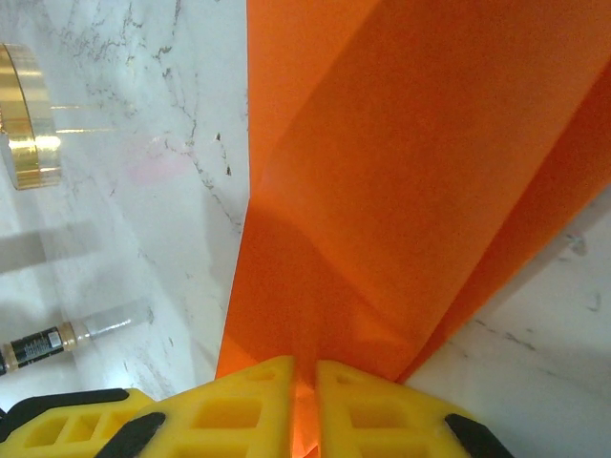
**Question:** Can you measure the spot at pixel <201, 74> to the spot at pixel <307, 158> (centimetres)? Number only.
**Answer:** 5.2

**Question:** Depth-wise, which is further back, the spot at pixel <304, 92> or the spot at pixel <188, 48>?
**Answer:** spot at pixel <188, 48>

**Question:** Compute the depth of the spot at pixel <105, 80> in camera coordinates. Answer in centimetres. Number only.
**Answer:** 17.2

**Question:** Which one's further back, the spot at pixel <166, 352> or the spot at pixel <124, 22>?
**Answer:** spot at pixel <166, 352>

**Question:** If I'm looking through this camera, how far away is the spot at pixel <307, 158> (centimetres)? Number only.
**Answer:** 7.7

